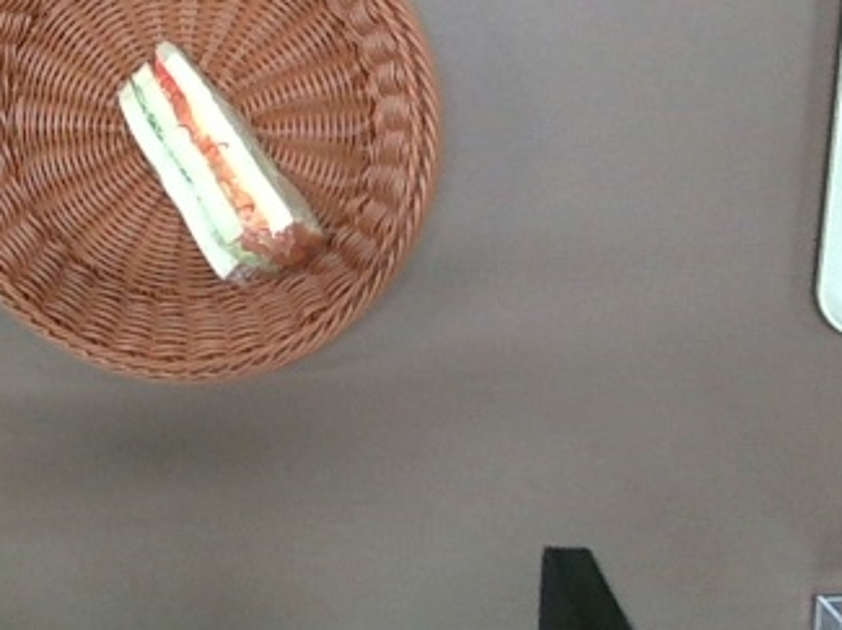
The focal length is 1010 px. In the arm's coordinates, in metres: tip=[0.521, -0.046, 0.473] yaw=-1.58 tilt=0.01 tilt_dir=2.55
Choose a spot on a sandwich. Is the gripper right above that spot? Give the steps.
Sandwich: at (250, 221)
Spot straight below the gripper: (306, 213)
Error right in the picture: about -0.028 m
Error up in the picture: about 0.001 m
Picture right, in the arm's axes = (cos(yaw), sin(yaw)) = (cos(-1.58), sin(-1.58)) = (-0.009, -1.000)
Picture up, in the arm's axes = (-sin(yaw), cos(yaw)) = (1.000, -0.009)
Move = error right * picture right + error up * picture up = -0.028 * (-0.009, -1.000) + 0.001 * (1.000, -0.009) = (0.001, 0.028) m
New position = tip + move = (0.521, -0.046) + (0.001, 0.028) = (0.522, -0.018) m
Distance to move = sqrt(0.001^2 + 0.028^2) = 0.028 m
Lined up (within 0.02 m)? 0.028 >= 0.02, so no
